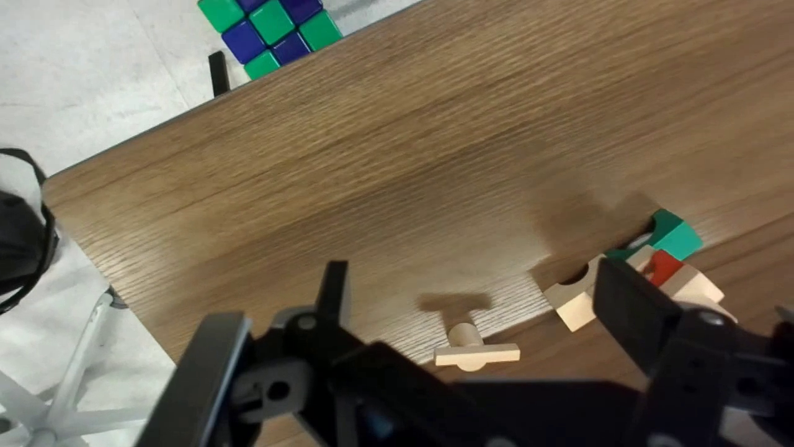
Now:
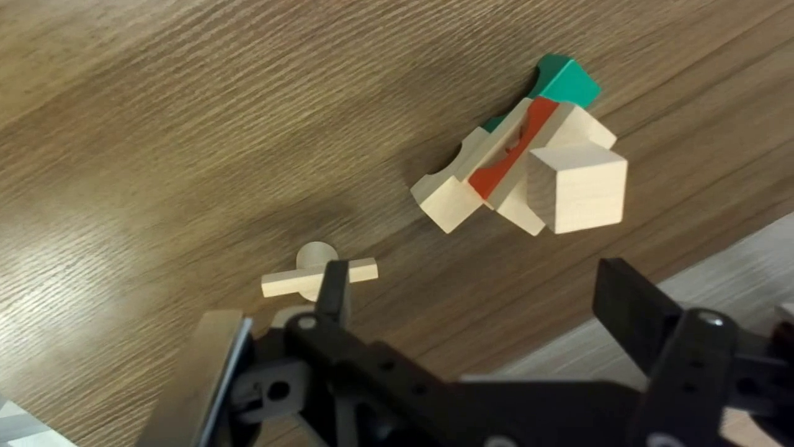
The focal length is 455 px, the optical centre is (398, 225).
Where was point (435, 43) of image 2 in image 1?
[581, 195]
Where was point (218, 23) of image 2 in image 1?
[436, 172]
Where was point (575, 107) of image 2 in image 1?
[698, 273]
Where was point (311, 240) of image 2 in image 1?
[462, 322]
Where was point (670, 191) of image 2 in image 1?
[741, 313]
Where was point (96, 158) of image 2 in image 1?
[330, 251]
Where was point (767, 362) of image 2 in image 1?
on the gripper
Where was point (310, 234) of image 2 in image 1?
[462, 317]
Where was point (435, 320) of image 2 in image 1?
hidden
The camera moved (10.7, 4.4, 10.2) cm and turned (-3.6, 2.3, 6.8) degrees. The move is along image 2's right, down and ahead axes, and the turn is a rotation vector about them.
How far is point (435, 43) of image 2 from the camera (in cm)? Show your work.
In image 1: (581, 195)
Lens distortion: small
Without the rotation = (581, 195) rotated by (3.6, -2.3, -6.8) degrees = (555, 147)
Parallax in x = 555 - 435 = 120 px
Pixels from centre = 555 - 398 = 157 px
Depth = (focal length · move right - pixels from centre · move ahead) / parallax = (455 · 10.7 - 157 · 10.2) / 120 = (4868.5 - 1601.4) / 120 = 3267.1 / 120 = 27.2 cm
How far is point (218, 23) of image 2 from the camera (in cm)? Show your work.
In image 1: (436, 172)
Lens distortion: small
Without the rotation = (436, 172) rotated by (3.6, -2.3, -6.8) degrees = (410, 140)
Parallax in x = 410 - 218 = 192 px
Pixels from centre = 410 - 398 = 12 px
Depth = (focal length · move right - pixels from centre · move ahead) / parallax = (455 · 10.7 - 12 · 10.2) / 192 = (4868.5 - 122.4) / 192 = 4746.1 / 192 = 24.7 cm
